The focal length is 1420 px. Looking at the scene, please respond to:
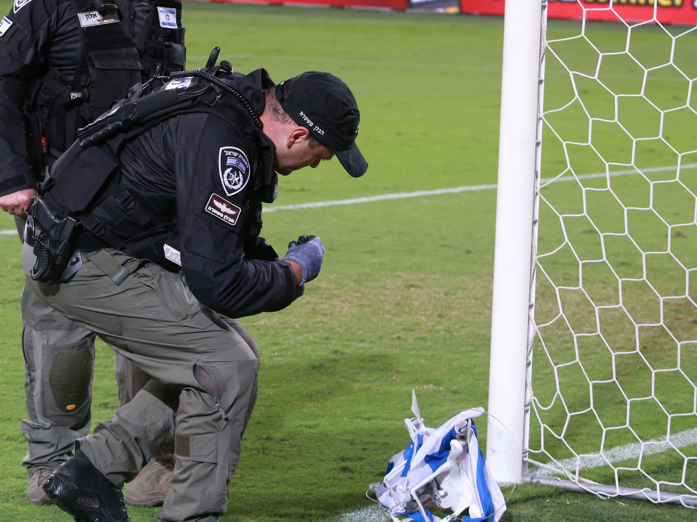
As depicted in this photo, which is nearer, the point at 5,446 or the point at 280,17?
the point at 5,446

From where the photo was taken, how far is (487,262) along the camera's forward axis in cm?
773

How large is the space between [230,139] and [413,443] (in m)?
1.30

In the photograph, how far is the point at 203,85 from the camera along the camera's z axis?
138 inches

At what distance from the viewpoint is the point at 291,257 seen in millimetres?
3738

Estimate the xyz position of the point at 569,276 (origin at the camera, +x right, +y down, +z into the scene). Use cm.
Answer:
(115, 8, 749)

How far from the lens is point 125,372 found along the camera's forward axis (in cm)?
447

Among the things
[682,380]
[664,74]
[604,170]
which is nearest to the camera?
[682,380]

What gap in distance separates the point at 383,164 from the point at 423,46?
864 centimetres

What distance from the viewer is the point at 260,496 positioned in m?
4.44

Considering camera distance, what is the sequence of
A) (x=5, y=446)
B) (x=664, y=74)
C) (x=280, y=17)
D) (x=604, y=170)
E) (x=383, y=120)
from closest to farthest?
(x=5, y=446)
(x=604, y=170)
(x=383, y=120)
(x=664, y=74)
(x=280, y=17)

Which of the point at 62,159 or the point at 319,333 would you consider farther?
the point at 319,333

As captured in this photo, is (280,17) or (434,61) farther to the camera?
(280,17)

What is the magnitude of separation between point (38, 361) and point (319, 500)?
97 centimetres

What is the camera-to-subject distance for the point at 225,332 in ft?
12.0

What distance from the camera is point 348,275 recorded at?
7333 mm

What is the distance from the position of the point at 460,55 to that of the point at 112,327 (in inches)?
587

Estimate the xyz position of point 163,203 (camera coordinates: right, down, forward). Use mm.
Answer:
(-475, -149, 3618)

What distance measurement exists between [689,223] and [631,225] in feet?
1.23

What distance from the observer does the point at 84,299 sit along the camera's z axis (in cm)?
373

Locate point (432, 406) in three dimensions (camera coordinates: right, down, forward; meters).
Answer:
(0.31, 0.54, 5.36)

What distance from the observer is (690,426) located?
526 cm

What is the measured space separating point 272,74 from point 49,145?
408 inches
